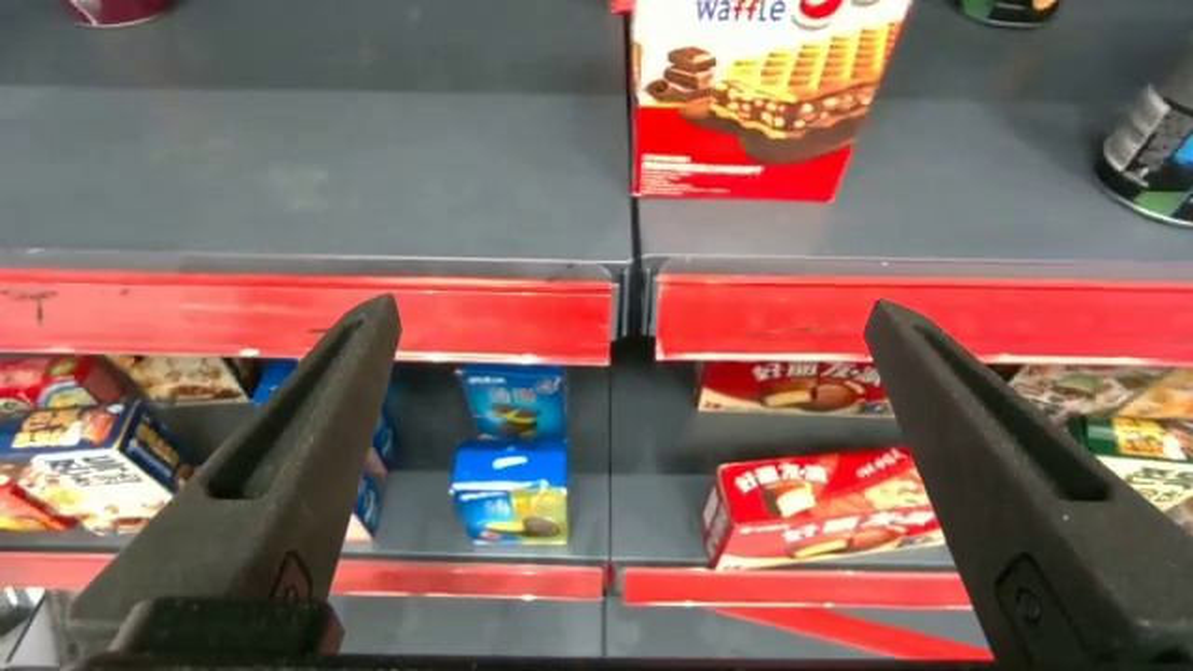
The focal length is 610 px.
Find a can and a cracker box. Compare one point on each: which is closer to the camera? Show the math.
Can: at (1145, 161), depth ≈ 26.3 cm
Cracker box: at (759, 71), depth ≈ 23.2 cm
Comparison: 23.2 < 26.3
Closer: cracker box
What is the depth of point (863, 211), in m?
0.274
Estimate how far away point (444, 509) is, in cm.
57.5
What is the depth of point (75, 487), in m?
0.518
